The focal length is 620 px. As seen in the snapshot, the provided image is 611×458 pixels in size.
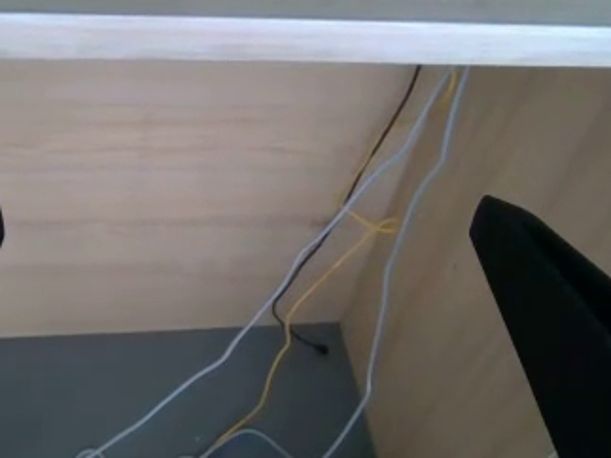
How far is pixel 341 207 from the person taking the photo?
1.044 meters

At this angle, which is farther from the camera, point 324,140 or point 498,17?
point 324,140

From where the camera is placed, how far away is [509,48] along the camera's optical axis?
209 mm

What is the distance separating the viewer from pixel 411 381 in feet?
3.333

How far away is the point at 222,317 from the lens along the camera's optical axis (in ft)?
3.940

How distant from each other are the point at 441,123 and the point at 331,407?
562mm

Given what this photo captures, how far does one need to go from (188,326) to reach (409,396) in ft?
1.423

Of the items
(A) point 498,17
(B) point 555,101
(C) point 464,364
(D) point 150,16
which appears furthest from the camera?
(C) point 464,364

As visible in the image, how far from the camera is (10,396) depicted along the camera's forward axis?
104.7 cm

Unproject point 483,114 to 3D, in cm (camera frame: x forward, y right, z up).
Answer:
(82.1, 21.2, 13.7)

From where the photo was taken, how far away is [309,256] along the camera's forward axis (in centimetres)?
111.8

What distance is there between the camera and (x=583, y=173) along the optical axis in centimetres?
68.1

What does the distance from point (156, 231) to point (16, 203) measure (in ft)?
0.731

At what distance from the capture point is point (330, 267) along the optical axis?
115.2 centimetres

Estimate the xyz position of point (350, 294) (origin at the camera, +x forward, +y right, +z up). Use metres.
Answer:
(1.221, 0.081, -0.129)

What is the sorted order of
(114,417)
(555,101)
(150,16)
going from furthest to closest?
(114,417) → (555,101) → (150,16)

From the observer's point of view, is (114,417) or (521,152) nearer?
(521,152)

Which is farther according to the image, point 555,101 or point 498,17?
point 555,101

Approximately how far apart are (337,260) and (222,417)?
34.9 cm

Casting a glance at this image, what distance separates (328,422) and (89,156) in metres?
0.641

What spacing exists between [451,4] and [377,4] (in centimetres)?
2.5

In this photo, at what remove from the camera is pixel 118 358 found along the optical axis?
1.137 metres

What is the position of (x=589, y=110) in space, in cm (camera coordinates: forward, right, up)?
(67.2, 27.1, 11.4)
